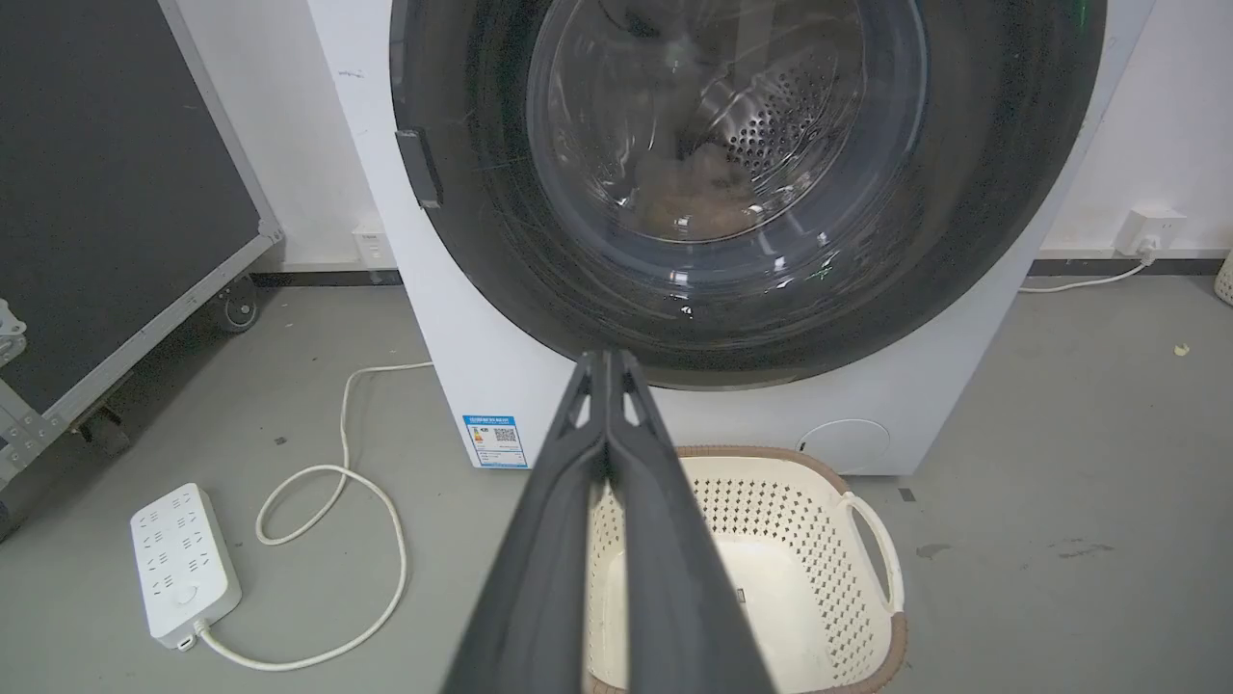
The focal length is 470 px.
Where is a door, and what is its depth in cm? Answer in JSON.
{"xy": [502, 241], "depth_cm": 41.4}
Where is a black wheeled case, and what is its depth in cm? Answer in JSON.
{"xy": [106, 173], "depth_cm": 70.9}
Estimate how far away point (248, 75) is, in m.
0.892
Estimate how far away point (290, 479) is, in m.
0.724
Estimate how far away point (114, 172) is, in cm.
72.2
